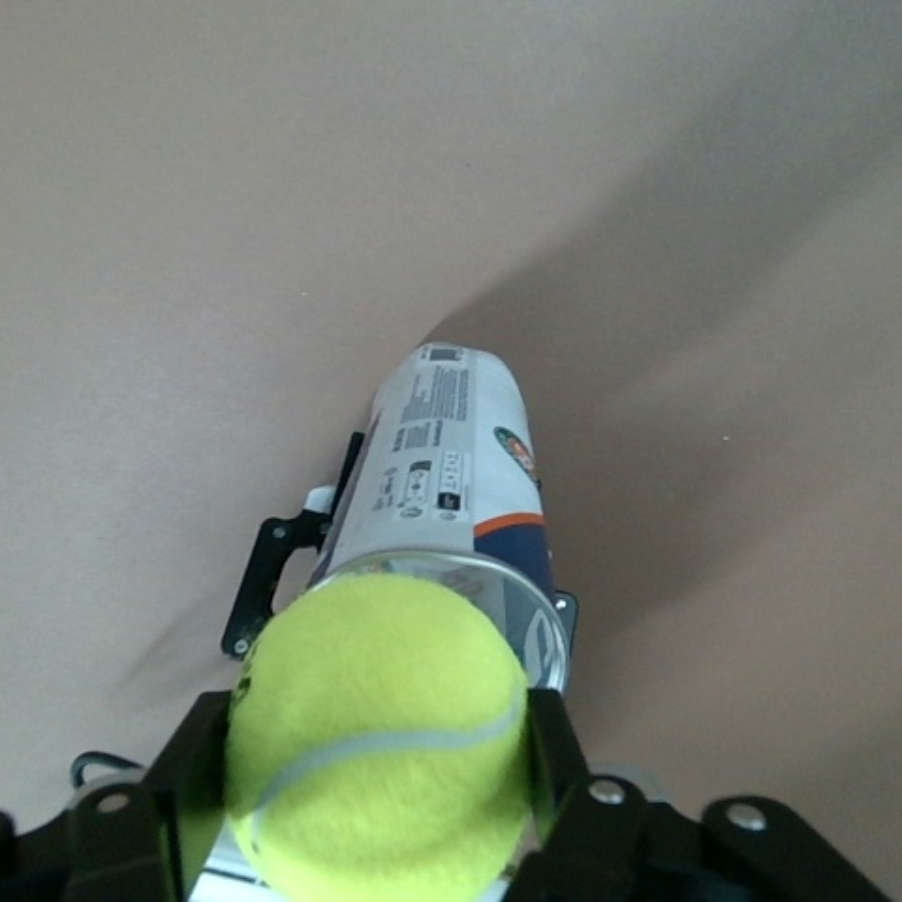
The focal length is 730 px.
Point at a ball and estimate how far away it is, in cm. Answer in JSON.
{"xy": [378, 780], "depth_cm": 12.7}
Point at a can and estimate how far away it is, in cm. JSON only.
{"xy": [442, 497], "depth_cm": 19.3}
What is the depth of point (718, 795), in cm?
47.1
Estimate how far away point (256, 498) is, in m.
0.401
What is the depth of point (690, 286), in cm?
34.6
